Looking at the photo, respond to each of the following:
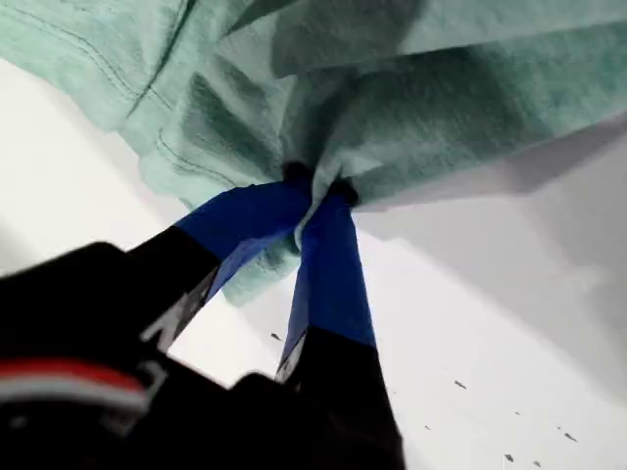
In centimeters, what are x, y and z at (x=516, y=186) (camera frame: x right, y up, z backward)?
(5.2, 1.2, -12.2)

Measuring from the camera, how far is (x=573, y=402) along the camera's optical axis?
155 mm

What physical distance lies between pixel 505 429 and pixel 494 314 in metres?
0.058

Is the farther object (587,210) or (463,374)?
(463,374)

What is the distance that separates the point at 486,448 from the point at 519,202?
116mm

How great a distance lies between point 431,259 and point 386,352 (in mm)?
55

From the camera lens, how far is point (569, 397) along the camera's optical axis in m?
0.154

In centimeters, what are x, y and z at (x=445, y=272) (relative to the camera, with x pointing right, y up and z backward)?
(4.2, -1.2, -14.8)

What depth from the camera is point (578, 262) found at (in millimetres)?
125

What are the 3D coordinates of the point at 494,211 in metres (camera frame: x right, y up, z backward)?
(0.049, 0.006, -0.129)

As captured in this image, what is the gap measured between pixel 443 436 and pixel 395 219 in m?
0.107

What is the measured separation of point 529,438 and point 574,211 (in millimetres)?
99

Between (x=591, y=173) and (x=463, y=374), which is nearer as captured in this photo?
(x=591, y=173)

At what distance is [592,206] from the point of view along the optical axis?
0.379ft

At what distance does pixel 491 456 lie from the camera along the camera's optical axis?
0.630ft

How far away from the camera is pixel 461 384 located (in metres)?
0.175

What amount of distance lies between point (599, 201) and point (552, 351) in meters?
0.054

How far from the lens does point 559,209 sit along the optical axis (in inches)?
4.71

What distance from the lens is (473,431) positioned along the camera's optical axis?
189mm

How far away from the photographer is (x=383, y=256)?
0.157 meters

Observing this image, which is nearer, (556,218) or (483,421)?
(556,218)
